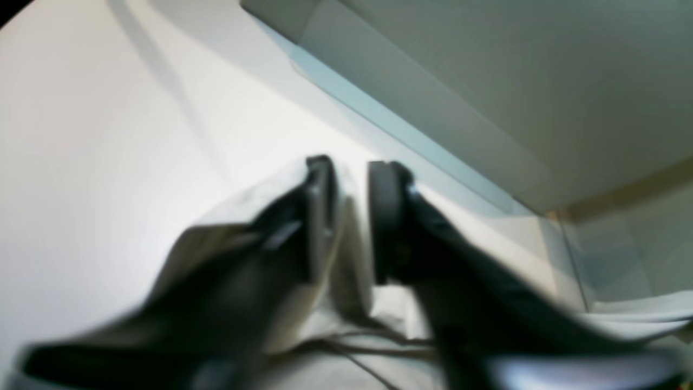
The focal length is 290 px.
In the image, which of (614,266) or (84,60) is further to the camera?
(614,266)

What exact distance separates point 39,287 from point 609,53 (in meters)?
0.662

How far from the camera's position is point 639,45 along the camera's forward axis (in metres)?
0.380

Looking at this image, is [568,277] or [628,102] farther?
[568,277]

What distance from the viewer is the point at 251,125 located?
1.228 ft

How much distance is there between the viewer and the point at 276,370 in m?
0.258

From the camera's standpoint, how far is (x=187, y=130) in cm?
32.7

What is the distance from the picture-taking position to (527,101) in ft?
1.534

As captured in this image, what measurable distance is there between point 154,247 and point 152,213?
0.109ft

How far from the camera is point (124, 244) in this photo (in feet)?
0.816

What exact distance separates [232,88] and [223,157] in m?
0.114

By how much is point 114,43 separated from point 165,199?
8.21 inches

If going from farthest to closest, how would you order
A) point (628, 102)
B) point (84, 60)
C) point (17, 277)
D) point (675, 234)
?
point (675, 234), point (628, 102), point (84, 60), point (17, 277)

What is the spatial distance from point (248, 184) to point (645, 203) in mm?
778

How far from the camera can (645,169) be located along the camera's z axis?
1.647ft

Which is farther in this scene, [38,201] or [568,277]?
[568,277]

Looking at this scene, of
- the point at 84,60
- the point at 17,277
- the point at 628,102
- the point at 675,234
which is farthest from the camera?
the point at 675,234

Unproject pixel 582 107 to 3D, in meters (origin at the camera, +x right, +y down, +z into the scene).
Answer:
(0.359, -0.141, 0.455)

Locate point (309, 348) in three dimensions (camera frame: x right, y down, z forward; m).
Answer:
(-0.040, 0.142, 0.278)

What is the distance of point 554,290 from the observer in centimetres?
53.8

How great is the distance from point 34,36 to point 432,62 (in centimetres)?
47.9

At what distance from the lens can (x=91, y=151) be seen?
0.270 metres

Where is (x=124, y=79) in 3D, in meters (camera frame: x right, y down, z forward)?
(-0.250, -0.129, 0.318)
